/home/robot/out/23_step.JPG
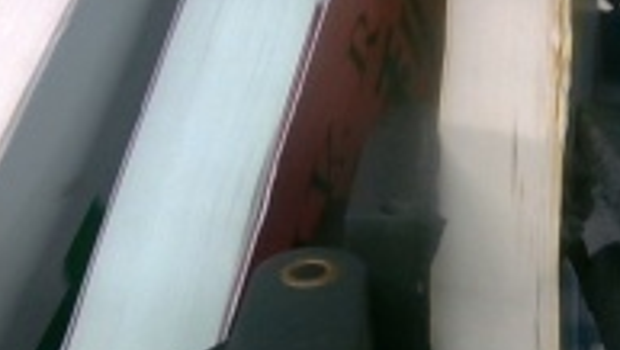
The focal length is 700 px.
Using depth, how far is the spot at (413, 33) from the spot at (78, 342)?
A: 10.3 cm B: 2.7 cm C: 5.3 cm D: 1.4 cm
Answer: C
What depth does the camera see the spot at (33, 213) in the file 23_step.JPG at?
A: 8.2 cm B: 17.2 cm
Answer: A
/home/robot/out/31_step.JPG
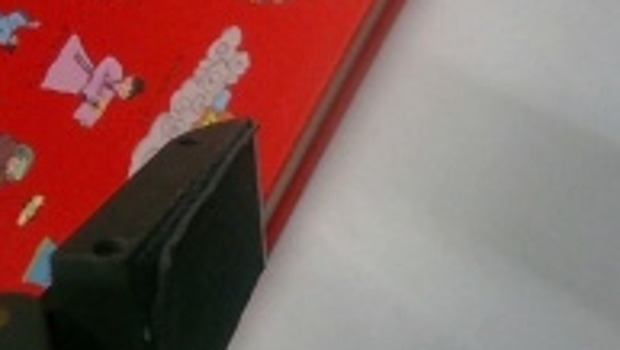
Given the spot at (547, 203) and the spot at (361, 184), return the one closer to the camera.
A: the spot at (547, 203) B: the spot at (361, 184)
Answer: A
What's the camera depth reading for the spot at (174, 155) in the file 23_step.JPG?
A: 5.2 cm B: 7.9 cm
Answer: B
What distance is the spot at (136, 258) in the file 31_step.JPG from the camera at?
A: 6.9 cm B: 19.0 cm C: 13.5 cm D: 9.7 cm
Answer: A
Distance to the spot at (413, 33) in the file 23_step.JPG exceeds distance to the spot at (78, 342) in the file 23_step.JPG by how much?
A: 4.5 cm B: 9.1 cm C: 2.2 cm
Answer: C
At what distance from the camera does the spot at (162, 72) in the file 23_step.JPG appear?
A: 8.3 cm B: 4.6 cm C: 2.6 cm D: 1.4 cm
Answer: A
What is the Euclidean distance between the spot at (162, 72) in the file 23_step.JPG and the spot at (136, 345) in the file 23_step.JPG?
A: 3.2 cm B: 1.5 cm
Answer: A
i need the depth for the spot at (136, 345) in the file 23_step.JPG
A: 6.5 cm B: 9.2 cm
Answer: A
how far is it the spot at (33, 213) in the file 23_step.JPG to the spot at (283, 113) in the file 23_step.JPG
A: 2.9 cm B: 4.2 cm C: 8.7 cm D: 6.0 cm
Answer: A
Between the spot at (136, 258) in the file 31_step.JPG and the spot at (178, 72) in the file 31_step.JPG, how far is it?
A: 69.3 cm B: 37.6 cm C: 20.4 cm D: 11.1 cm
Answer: D
